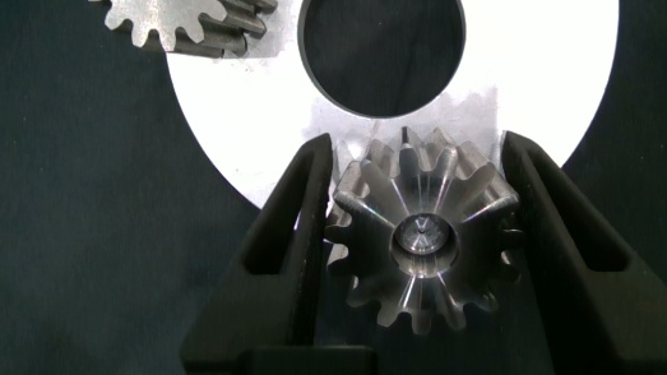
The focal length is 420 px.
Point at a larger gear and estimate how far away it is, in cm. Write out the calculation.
Position in the image: (420, 242)
Edges: (422, 140), (422, 333)
Size in pixels = 333 - 140 = 193 px
Physical size ≈ 4.8 cm
Depth = focal length · physical size / size in pixels = 420 · 4.8 / 193 = 10.4 cm
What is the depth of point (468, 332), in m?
0.148
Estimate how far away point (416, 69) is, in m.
0.131
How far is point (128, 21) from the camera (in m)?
0.104
